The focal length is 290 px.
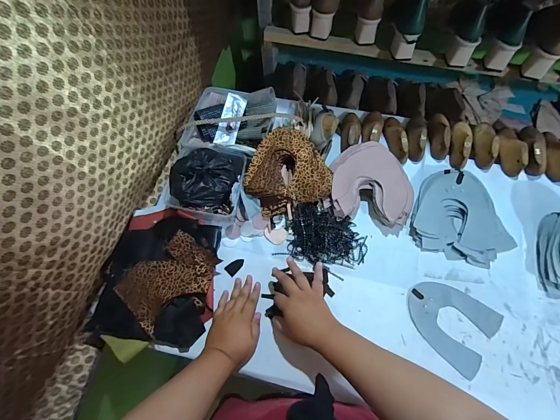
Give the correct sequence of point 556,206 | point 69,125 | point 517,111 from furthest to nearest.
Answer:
point 517,111 > point 556,206 > point 69,125

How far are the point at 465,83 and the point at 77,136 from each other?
3.834 ft

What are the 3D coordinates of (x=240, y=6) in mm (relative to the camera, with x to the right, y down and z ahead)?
(-152, -788, 1135)

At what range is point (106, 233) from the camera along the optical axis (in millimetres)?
564

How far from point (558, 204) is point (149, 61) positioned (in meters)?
0.934

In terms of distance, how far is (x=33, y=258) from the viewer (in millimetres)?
418

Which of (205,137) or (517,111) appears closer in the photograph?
(205,137)

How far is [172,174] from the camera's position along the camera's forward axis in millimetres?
638

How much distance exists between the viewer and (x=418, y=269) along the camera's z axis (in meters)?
0.632

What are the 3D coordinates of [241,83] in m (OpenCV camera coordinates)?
(-0.173, -0.570, 1.324)

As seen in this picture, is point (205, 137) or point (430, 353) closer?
point (430, 353)

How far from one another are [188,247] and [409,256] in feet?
1.577

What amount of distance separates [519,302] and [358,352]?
1.362ft

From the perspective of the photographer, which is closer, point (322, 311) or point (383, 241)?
point (322, 311)

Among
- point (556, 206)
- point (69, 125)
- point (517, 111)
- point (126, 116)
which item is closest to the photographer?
point (69, 125)

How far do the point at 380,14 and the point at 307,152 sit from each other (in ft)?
1.290

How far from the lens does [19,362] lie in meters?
0.463

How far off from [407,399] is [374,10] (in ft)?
2.608

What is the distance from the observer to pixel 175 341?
563mm

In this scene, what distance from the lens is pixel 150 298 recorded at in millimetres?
588

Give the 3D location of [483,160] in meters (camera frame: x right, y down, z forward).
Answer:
(0.501, -0.122, 0.722)

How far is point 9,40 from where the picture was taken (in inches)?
12.81

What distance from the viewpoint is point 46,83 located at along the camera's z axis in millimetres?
376
